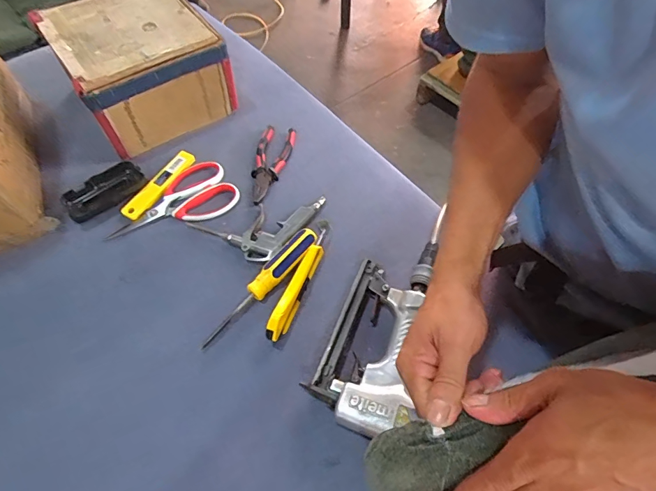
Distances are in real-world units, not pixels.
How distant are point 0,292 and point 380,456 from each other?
51.0 centimetres

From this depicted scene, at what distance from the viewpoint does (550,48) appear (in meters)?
0.238

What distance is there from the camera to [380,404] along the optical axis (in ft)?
1.368

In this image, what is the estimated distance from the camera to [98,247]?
1.826ft

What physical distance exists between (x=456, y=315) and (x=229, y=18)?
2.308m

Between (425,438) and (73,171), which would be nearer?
(425,438)

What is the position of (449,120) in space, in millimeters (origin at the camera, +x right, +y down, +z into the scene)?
(500, -518, 1701)

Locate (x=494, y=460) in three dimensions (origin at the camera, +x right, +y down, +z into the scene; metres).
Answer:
(0.105, 0.136, 0.260)

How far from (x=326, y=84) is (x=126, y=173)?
1.440 metres

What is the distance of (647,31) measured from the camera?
18.8cm

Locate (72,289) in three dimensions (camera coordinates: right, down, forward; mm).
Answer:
(-327, 57, 526)

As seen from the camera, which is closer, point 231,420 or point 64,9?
point 231,420

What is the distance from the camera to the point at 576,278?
41.7cm

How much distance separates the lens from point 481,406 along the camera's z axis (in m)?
0.277

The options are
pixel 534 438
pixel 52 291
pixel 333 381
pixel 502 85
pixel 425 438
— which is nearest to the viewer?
pixel 534 438

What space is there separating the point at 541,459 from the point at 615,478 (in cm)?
3.8

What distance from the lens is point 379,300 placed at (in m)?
0.506

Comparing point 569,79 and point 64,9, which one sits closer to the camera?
point 569,79

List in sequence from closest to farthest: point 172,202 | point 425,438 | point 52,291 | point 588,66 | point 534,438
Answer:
point 588,66, point 534,438, point 425,438, point 52,291, point 172,202

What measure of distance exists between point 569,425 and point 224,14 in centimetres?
236.8

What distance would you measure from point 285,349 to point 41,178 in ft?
1.457

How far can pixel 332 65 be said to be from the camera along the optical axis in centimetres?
194.5

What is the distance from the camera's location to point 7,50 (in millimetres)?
1580
